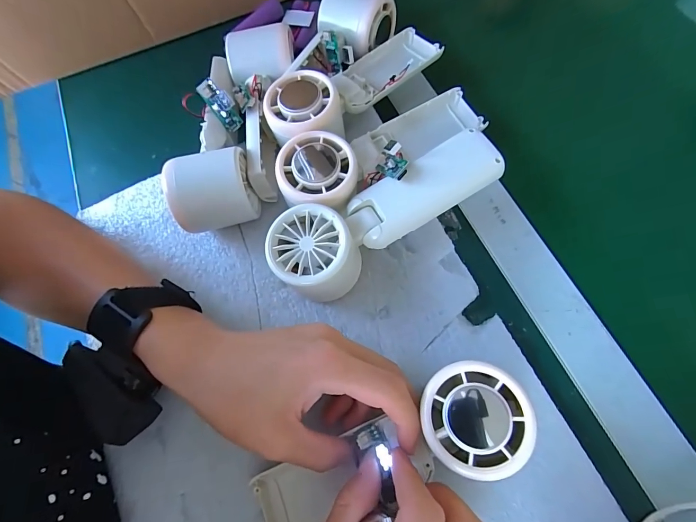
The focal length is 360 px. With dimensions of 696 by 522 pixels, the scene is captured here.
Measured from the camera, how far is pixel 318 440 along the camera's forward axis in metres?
0.196

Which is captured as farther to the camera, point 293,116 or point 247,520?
point 293,116

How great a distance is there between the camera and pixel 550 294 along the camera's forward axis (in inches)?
10.44

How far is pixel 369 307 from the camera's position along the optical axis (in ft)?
0.867

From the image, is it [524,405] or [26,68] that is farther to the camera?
[26,68]

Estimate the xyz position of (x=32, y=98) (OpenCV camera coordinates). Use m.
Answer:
(-1.124, -0.578, 1.290)

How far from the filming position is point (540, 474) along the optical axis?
8.58 inches

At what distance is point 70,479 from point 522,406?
0.254 meters

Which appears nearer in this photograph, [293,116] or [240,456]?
[240,456]

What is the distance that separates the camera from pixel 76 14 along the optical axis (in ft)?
1.074

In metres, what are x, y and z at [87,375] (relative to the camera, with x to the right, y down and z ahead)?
(-0.157, 0.069, 0.218)

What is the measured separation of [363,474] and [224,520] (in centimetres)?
9.9

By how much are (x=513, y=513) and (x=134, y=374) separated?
242mm

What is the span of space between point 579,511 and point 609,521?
0.016 metres

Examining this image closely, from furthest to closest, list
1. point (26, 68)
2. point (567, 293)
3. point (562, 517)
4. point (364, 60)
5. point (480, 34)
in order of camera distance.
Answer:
1. point (480, 34)
2. point (26, 68)
3. point (364, 60)
4. point (567, 293)
5. point (562, 517)

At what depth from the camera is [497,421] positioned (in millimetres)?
181

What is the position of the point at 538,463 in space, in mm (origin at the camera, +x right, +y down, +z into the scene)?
(116, 123, 220)

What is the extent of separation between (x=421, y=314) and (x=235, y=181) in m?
0.162

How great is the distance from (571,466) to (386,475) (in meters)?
0.116

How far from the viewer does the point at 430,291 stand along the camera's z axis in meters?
0.261

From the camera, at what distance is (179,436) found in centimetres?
24.0

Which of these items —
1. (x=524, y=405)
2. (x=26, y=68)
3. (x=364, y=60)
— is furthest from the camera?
(x=26, y=68)

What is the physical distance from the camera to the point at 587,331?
0.836 feet
